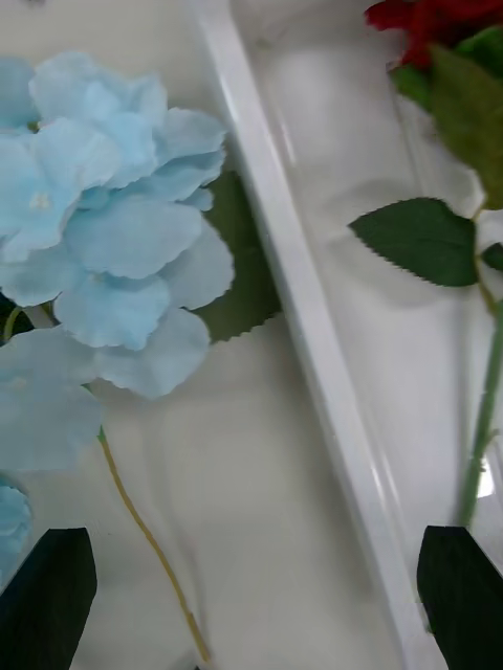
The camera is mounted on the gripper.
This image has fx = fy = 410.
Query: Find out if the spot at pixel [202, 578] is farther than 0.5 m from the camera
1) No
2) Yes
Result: 1
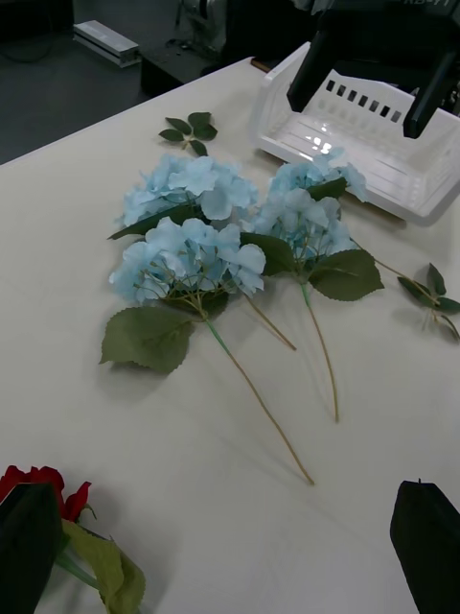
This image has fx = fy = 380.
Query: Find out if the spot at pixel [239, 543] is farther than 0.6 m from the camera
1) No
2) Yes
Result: 1
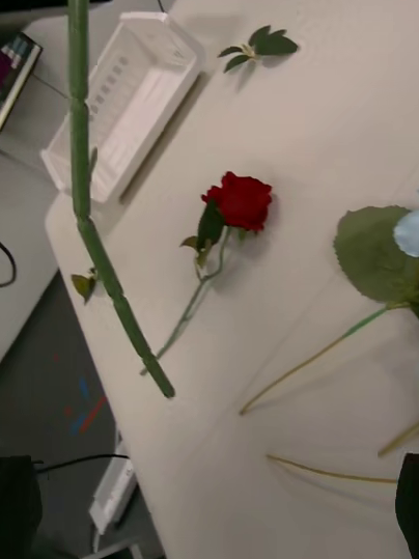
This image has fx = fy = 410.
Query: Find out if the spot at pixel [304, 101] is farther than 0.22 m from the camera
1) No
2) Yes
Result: 2
